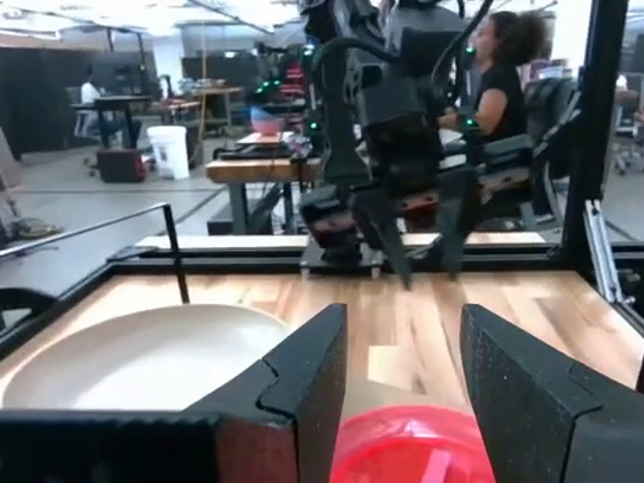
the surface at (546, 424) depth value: 6.3 centimeters
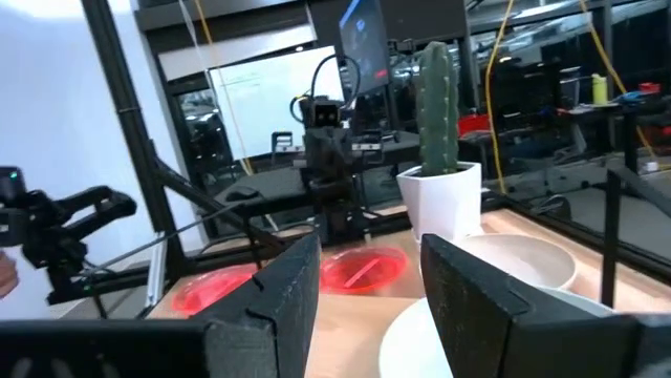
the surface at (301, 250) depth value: 9.0 centimeters
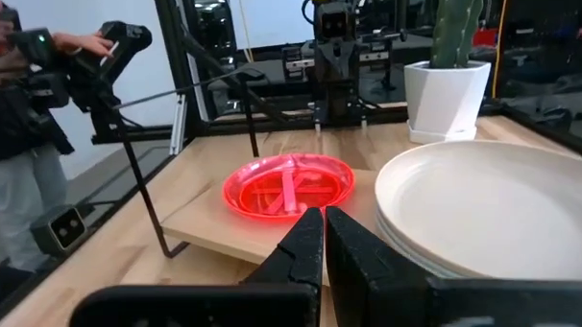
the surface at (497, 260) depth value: 22.7 centimeters
